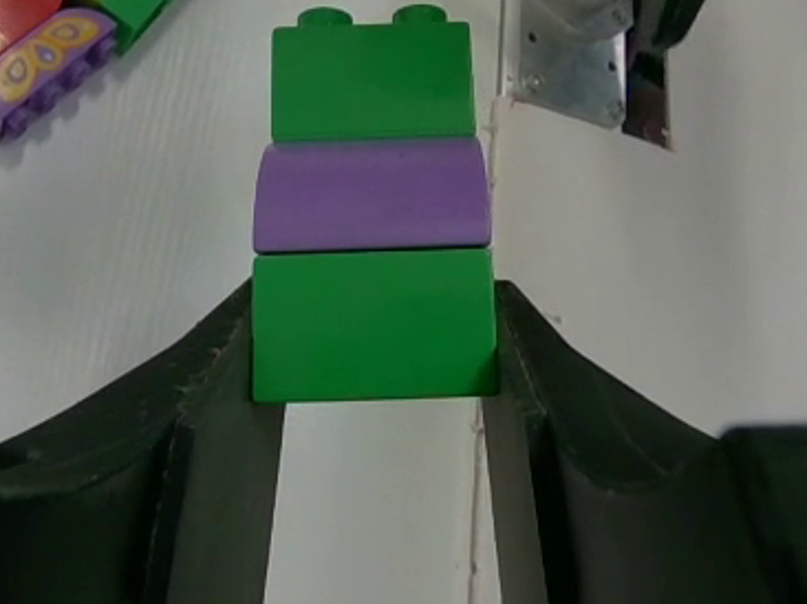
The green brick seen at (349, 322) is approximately 1.9 cm in width.
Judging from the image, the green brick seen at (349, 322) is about 3.2 cm long.
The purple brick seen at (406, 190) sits 12.0 cm from the camera.
